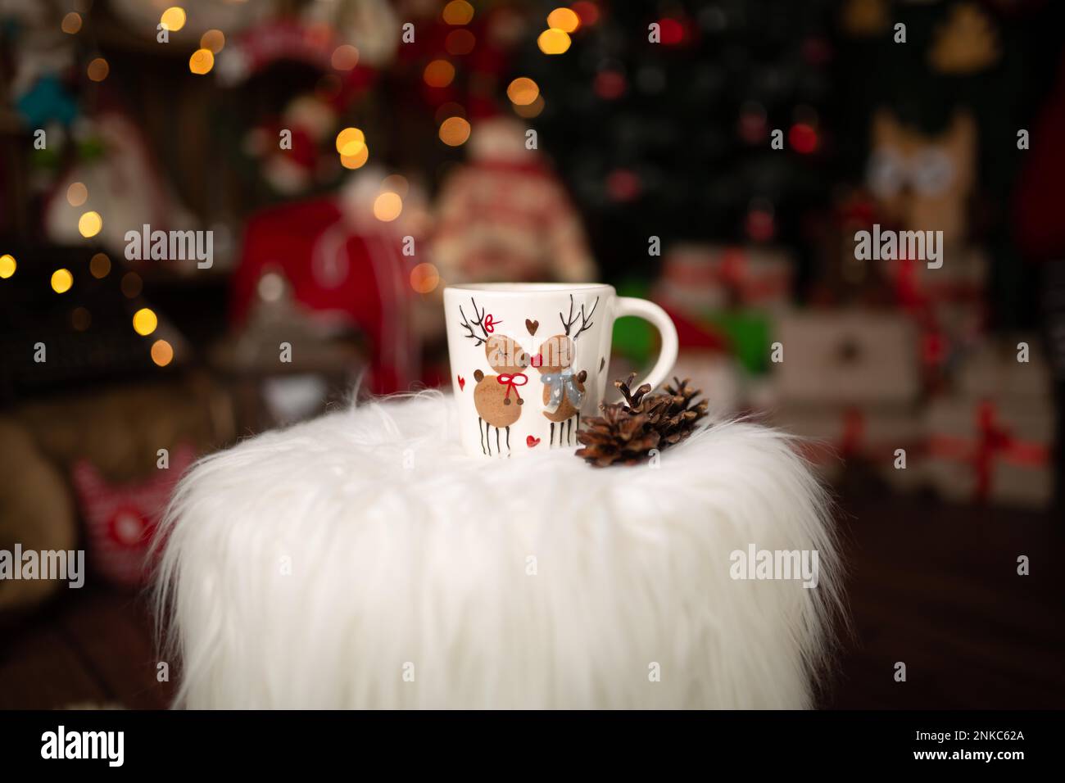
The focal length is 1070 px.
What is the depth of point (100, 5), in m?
1.576
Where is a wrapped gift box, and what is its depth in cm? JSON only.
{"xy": [848, 359], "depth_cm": 160.9}
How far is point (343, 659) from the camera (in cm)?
51.2
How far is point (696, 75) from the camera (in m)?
1.974
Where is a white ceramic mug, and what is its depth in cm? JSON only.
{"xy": [536, 360], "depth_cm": 58.5}
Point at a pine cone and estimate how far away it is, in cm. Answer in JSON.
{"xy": [640, 423], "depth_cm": 57.0}
